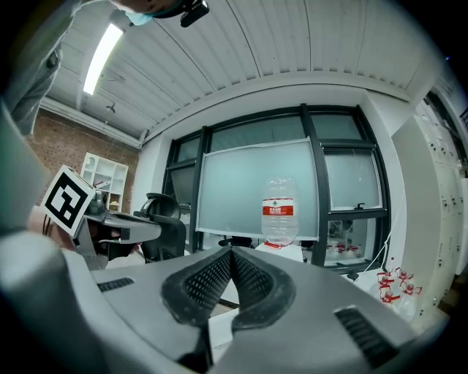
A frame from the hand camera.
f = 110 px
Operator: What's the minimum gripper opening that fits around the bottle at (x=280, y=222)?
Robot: 7.9 inches
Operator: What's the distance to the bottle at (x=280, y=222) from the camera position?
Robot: 22.7 inches
